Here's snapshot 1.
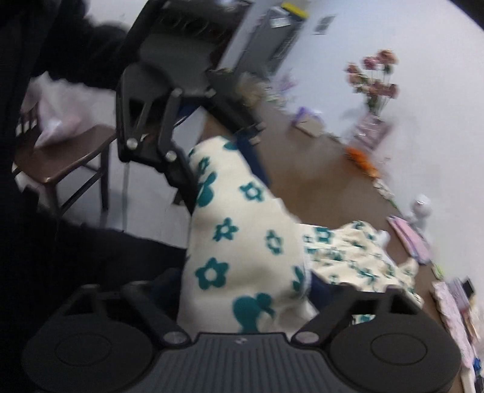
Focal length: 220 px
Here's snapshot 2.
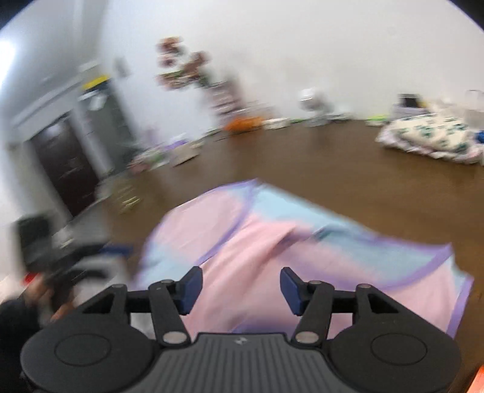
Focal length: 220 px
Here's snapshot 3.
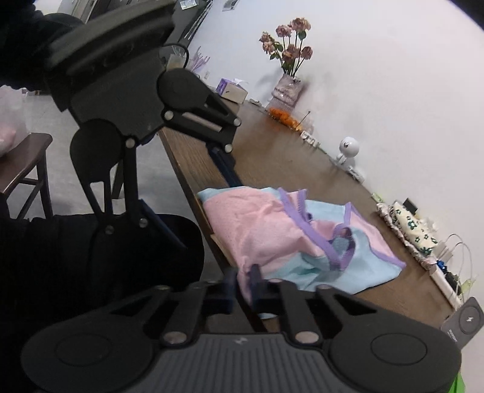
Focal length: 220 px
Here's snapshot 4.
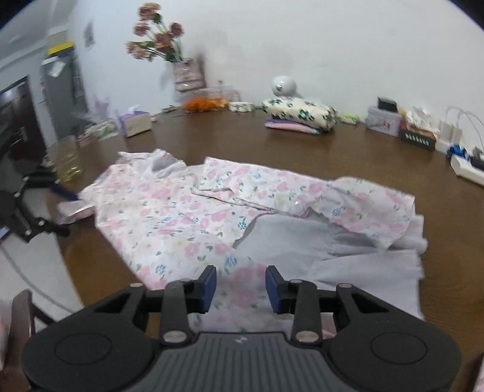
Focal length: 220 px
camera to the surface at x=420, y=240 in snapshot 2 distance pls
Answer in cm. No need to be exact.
19cm.

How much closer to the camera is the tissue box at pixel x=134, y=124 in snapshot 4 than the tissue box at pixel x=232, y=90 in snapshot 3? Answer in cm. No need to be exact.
13cm.

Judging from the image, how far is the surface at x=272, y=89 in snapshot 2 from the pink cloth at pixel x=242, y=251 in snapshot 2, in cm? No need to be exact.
76cm.

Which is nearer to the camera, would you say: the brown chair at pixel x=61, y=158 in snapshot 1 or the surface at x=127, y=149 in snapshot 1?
The surface at x=127, y=149 in snapshot 1.

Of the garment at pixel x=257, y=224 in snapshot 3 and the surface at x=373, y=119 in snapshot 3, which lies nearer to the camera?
The garment at pixel x=257, y=224 in snapshot 3.

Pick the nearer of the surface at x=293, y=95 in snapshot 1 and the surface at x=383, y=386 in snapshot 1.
The surface at x=383, y=386 in snapshot 1.

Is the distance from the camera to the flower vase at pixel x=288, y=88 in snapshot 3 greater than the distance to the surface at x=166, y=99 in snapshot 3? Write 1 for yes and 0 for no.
1

